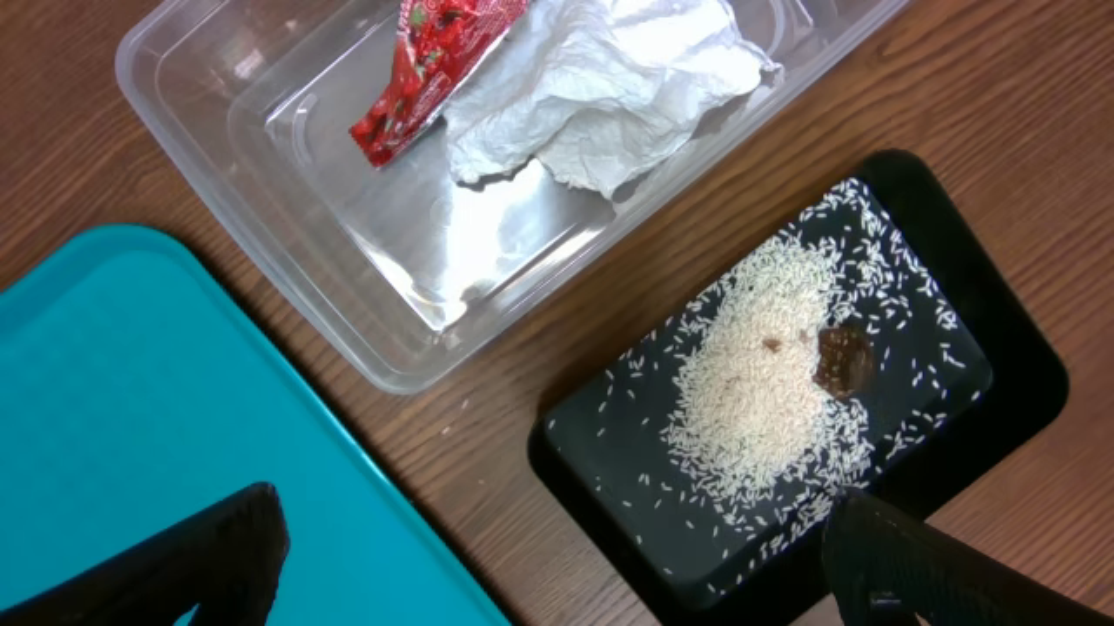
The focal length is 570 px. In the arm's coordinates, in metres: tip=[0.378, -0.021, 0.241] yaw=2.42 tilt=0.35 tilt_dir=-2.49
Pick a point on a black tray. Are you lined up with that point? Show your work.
Black tray: at (993, 425)
Where the gripper would land: (525, 332)
Error right in the image ≈ 0.288 m
Error up in the image ≈ -0.057 m
Image right, in the arm's axes = (cos(yaw), sin(yaw)) = (cos(2.42), sin(2.42)) = (-0.751, 0.661)
Image up, in the arm's axes = (-sin(yaw), cos(yaw)) = (-0.661, -0.751)
Move = error right × image right + error up × image up = 0.288 × (-0.751, 0.661) + (-0.057) × (-0.661, -0.751) = (-0.179, 0.233) m
New position = tip + move = (0.378, -0.021) + (-0.179, 0.233) = (0.199, 0.212) m
Length of the move = √((-0.179)² + 0.233²) = 0.294 m
Lined up (within 0.02 m)? 0.294 ≥ 0.02, so no
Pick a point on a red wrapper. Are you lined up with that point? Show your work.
Red wrapper: at (449, 28)
Where the gripper would land: (525, 332)
Error right in the image ≈ -0.039 m
Error up in the image ≈ 0.160 m
Image right, in the arm's axes = (cos(yaw), sin(yaw)) = (cos(2.42), sin(2.42)) = (-0.751, 0.661)
Image up, in the arm's axes = (-sin(yaw), cos(yaw)) = (-0.661, -0.751)
Move = error right × image right + error up × image up = -0.039 × (-0.751, 0.661) + 0.160 × (-0.661, -0.751) = (-0.076, -0.146) m
New position = tip + move = (0.378, -0.021) + (-0.076, -0.146) = (0.302, -0.167) m
Length of the move = √((-0.076)² + (-0.146)²) = 0.165 m
Lined up (within 0.02 m)? 0.165 ≥ 0.02, so no
